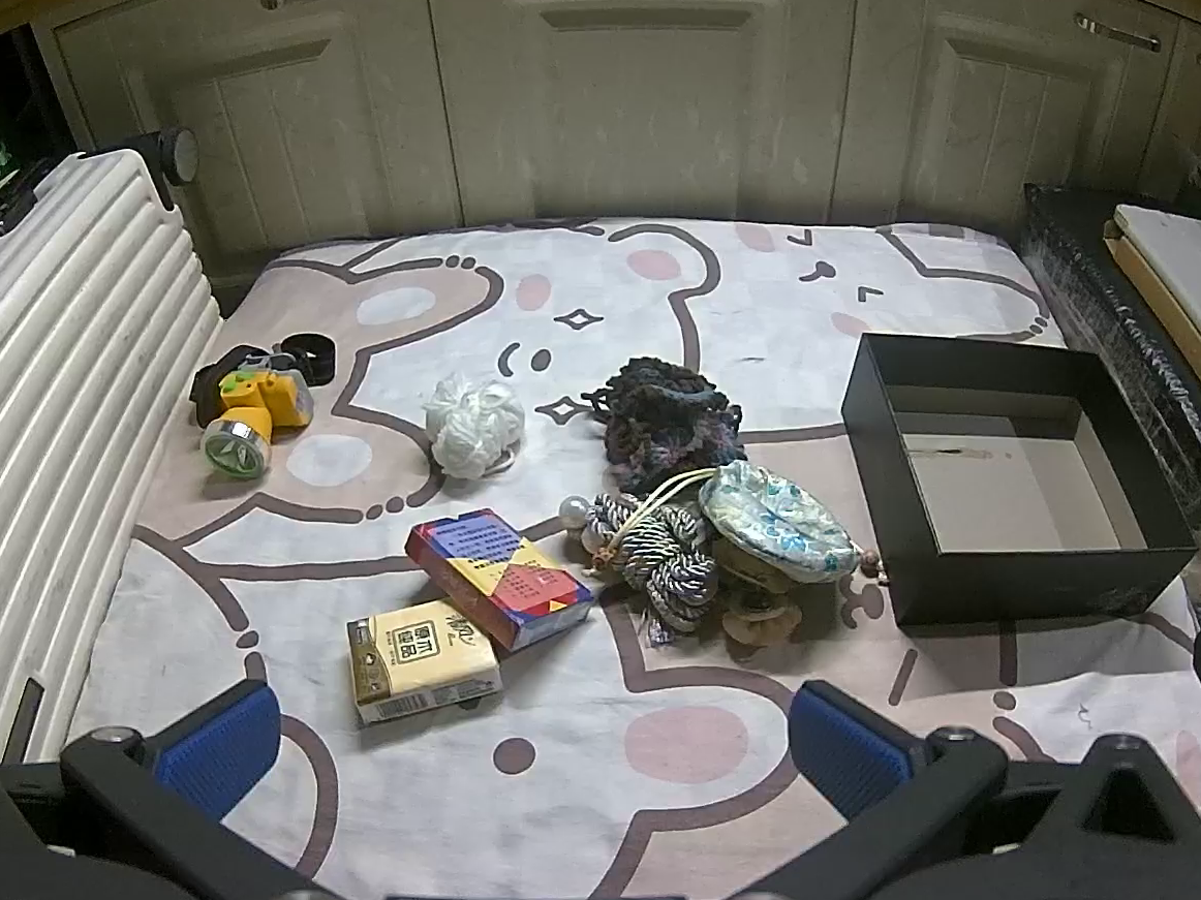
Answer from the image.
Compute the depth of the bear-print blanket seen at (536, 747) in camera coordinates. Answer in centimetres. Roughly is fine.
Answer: Around 38 cm.
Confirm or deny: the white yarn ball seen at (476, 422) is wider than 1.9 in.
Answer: Yes.
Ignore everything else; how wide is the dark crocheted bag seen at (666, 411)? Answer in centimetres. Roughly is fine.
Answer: It's about 8 cm across.
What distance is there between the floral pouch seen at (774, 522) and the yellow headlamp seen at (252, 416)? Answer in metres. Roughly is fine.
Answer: approx 0.34 m
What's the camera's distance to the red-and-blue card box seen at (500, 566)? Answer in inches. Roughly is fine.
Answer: That's 16 in.
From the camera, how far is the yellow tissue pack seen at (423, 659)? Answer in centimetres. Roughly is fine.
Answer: Looks like 39 cm.
